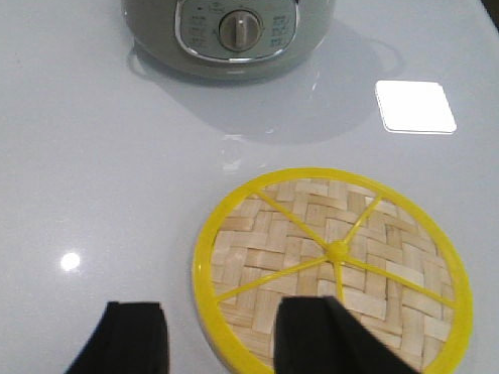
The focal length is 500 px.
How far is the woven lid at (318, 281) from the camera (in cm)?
40.9
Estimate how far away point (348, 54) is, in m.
0.60
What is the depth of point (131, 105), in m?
0.54
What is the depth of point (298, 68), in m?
0.58
